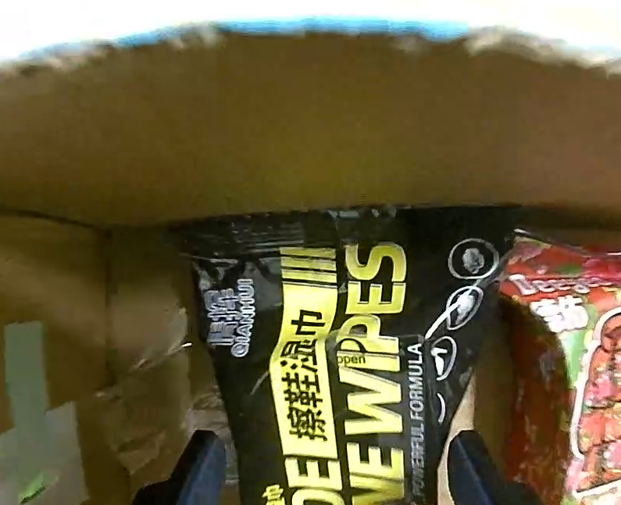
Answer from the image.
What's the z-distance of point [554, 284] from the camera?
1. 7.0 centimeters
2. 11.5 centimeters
2
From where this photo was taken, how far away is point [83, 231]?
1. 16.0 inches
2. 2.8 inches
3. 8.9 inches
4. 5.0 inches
4
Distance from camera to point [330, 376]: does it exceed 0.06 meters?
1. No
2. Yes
2
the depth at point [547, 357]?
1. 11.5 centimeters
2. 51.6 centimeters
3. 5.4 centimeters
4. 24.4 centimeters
1
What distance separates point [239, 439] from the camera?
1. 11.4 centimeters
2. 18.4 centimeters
1
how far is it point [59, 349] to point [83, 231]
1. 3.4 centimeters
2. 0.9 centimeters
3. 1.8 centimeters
1
